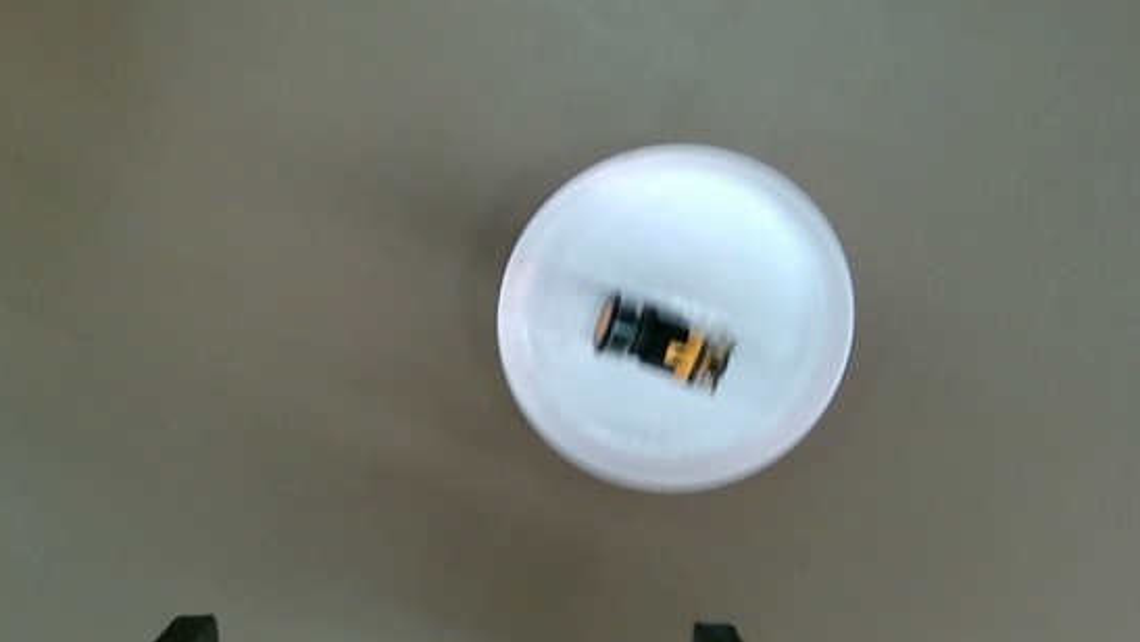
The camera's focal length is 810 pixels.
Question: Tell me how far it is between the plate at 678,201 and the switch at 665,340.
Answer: approximately 7.4 cm

